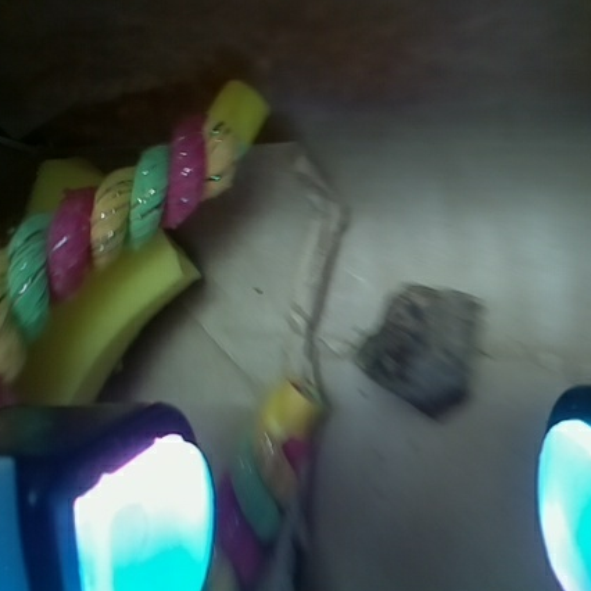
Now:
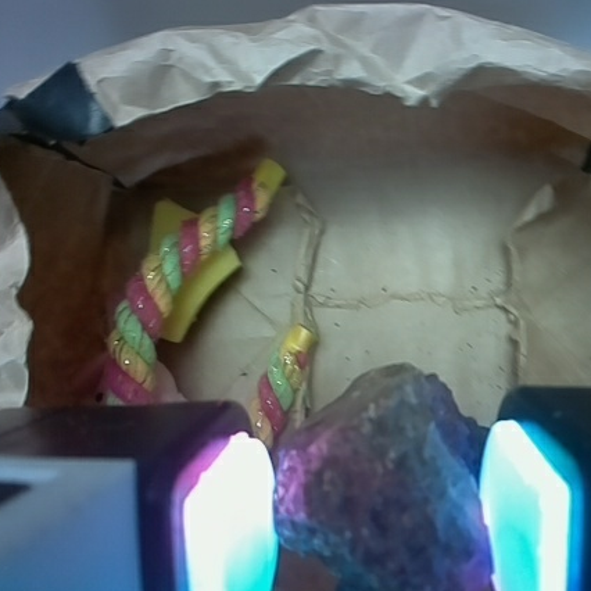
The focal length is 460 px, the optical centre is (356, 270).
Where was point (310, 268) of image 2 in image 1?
[318, 290]
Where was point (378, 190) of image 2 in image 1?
[443, 160]
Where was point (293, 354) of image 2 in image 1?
[277, 438]
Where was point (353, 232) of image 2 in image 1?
[396, 230]
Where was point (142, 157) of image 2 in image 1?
[28, 83]
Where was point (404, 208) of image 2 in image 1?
[488, 193]
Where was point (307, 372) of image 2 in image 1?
[304, 474]
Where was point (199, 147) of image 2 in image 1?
[133, 72]
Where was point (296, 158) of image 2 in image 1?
[301, 97]
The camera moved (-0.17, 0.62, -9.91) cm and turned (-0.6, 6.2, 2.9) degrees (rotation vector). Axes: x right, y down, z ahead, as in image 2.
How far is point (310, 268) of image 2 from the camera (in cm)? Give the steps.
In image 1: (318, 290)
Lens distortion: small
Corrected for the turn = (318, 290) rotated by (0.6, -6.2, -2.9) degrees = (268, 289)
Parallax in x = 268 − 310 = -42 px
Pixels from centre = 268 − 356 = -88 px
Depth = (focal length × move right − pixels from centre × move ahead) / parallax = (460 × (-0.17) − (-88) × (-9.91)) / (-42) = (-78.2 − 872.08) / (-42) = -950.28 / (-42) = 22.6 cm
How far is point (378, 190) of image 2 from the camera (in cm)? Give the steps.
In image 1: (443, 160)
Lens distortion: small
Corrected for the turn = (443, 160) rotated by (0.6, -6.2, -2.9) degrees = (387, 153)
Parallax in y = 153 − 190 = -37 px
Pixels from centre = 153 − 270 = -117 px
Depth = (focal length × move down − pixels from centre × move ahead) / parallax = (460 × 0.62 − (-117) × (-9.91)) / (-37) = (285.2 − 1159.47) / (-37) = -874.27 / (-37) = 23.6 cm
